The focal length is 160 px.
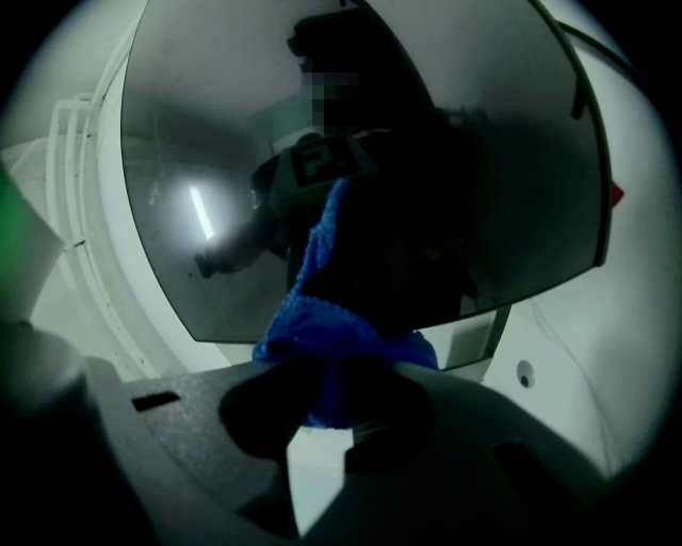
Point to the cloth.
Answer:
(319, 310)

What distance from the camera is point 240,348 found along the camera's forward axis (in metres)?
0.69

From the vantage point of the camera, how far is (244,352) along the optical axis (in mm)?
698

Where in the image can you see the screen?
[447,160]

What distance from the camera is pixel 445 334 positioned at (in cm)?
51.2

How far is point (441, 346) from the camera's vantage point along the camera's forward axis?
0.53 metres

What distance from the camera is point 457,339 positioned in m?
0.49
